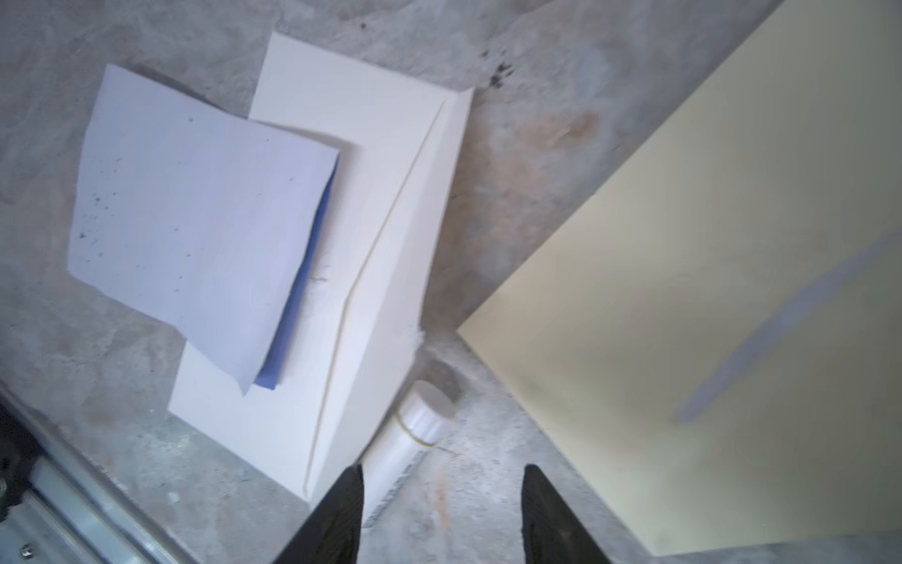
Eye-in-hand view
Suppose the robot picks up the letter at pixel 195,220, then the white envelope at pixel 351,146. Which way does its hand move between the picks, right or left?
A. right B. left
=> A
If you stood behind the lens, would the letter at pixel 195,220 be on your right compared to the white glue stick at pixel 415,440?
A. yes B. no
=> B
